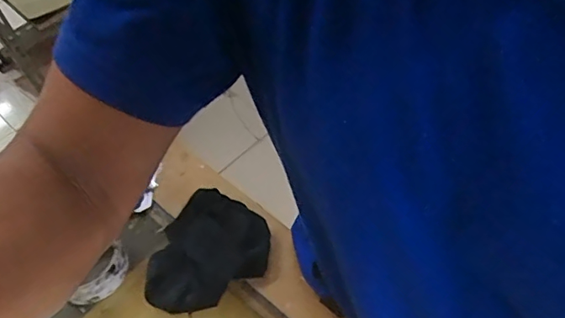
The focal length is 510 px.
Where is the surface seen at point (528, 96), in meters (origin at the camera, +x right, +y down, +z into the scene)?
(0.087, -0.022, 0.180)

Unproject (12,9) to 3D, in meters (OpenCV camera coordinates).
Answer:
(-0.659, -0.363, 1.252)

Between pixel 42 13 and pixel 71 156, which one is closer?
pixel 71 156

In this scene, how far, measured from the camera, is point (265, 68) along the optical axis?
0.267 m

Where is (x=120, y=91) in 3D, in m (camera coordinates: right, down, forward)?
(-0.087, -0.036, 0.274)

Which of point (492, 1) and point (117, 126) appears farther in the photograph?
point (117, 126)

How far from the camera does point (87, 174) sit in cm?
28.0

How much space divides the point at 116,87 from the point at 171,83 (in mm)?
29

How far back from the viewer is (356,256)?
31.4cm

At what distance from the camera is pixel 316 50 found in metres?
0.226

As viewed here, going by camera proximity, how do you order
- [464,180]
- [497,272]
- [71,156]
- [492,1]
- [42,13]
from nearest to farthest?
1. [492,1]
2. [464,180]
3. [497,272]
4. [71,156]
5. [42,13]

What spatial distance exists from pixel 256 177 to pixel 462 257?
0.515 metres

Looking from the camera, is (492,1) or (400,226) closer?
(492,1)

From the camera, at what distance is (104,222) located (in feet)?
0.955

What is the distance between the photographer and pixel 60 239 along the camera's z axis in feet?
0.857

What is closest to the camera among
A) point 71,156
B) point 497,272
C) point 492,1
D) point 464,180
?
point 492,1

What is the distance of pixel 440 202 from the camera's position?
9.27 inches

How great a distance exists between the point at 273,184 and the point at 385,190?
0.508 metres

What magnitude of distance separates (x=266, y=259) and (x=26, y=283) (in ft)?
1.091

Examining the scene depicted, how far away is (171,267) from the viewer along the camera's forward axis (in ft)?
1.736

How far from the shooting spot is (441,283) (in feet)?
0.938

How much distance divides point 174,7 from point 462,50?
14.7 centimetres

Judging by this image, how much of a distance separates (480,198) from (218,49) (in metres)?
0.156
